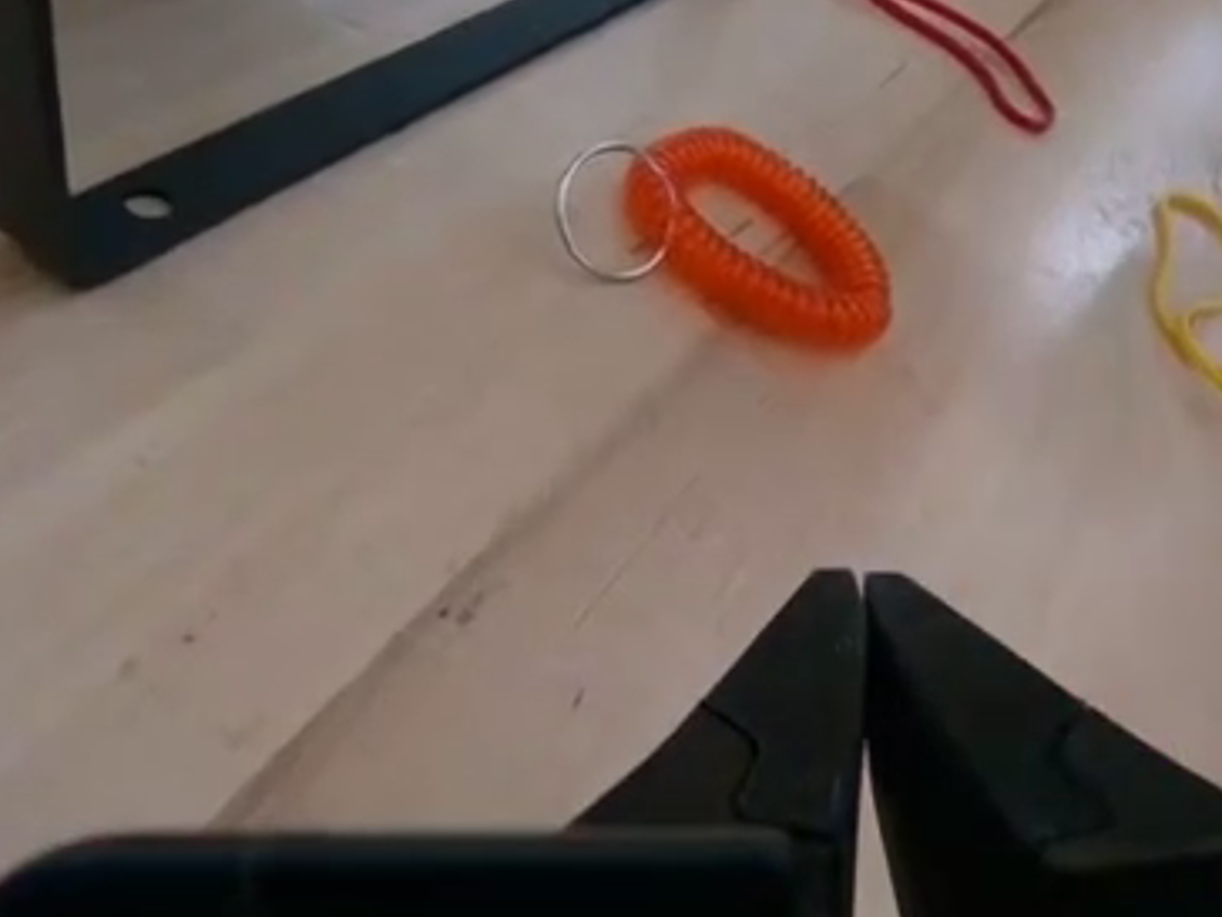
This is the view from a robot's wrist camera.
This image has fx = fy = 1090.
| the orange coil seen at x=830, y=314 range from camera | 21 cm |
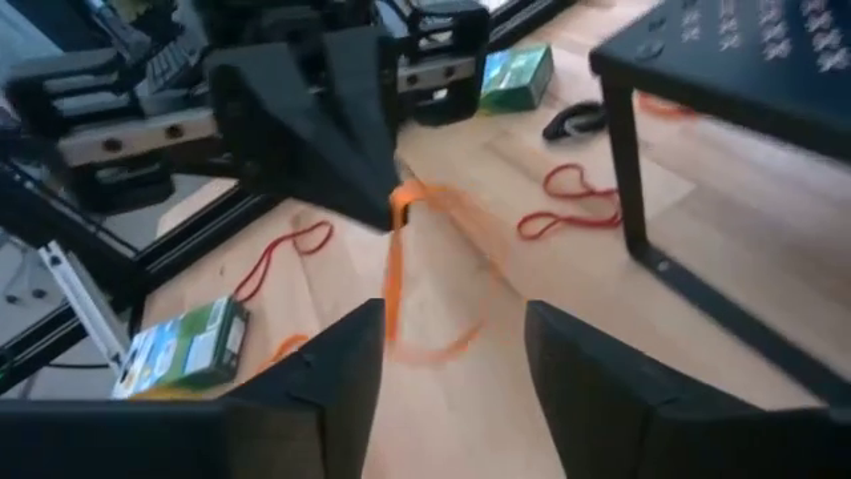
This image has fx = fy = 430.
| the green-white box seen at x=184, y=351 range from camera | 35 cm |
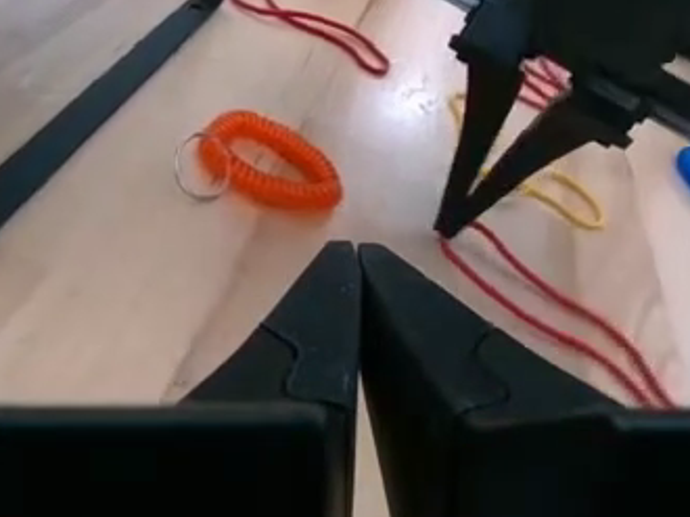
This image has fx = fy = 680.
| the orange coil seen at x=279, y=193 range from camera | 26 cm |
